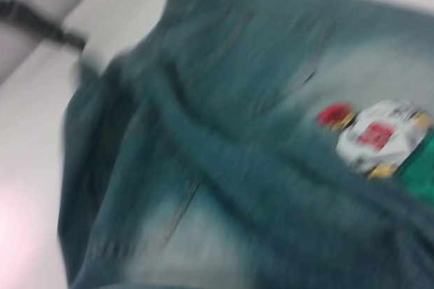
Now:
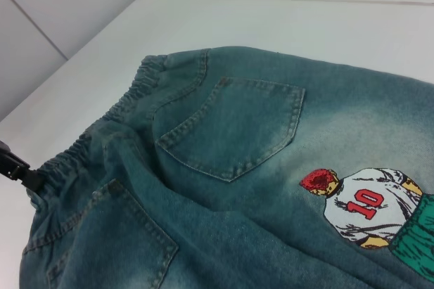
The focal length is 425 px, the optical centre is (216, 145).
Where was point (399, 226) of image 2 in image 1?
[404, 158]
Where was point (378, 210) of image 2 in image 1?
[387, 141]
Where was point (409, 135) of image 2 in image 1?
[425, 70]
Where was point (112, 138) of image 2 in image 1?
[141, 74]
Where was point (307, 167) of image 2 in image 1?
[324, 101]
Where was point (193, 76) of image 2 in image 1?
[219, 10]
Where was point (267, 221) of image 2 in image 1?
[284, 153]
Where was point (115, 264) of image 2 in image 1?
[148, 188]
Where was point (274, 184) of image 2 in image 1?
[293, 118]
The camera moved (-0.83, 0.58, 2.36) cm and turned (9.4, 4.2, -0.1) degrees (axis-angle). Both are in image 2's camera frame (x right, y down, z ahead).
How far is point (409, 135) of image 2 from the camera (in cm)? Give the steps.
Same point in image 1: (425, 70)
Lens distortion: small
Corrected for the turn = (425, 70) rotated by (-9.4, -4.2, 0.1) degrees = (385, 142)
Disparity in x = 385 - 409 = -24 px
Pixels from centre = 385 - 216 = 169 px
Depth = (focal length * move right - pixels from centre * move ahead) / disparity = (425 * (-0.83) - 169 * 2.36) / (-24) = (-352.75 - 398.84) / (-24) = -751.59 / (-24) = 31.3 cm
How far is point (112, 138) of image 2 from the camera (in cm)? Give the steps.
Same point in image 1: (141, 74)
Lens distortion: small
Corrected for the turn = (141, 74) rotated by (-9.4, -4.2, 0.1) degrees = (110, 144)
Disparity in y = 144 - 138 = 6 px, too small to triangulate
Depth: about 46.9 cm
